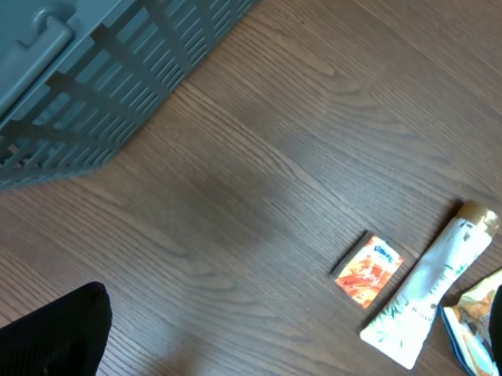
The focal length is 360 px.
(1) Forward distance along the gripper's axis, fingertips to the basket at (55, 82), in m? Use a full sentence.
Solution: Projected onto the approach axis, the distance from the fingertips to the basket at (55, 82) comes to 0.139 metres.
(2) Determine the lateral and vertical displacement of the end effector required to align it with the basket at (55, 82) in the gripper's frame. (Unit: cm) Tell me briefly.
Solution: Shift 13.9 centimetres left and 3.0 centimetres up.
